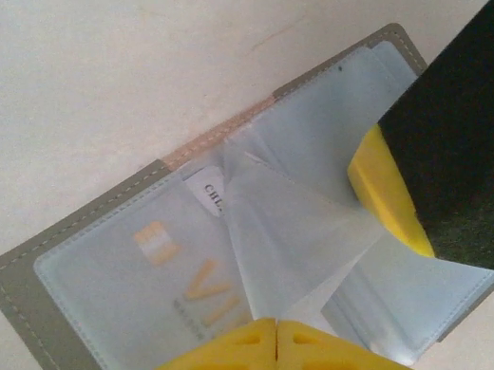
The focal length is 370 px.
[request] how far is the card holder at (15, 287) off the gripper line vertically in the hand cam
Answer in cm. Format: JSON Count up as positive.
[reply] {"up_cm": 0.4}
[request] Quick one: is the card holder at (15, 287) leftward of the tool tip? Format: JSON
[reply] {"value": true}
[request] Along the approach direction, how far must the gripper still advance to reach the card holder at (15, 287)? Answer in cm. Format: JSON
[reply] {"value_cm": 1.4}
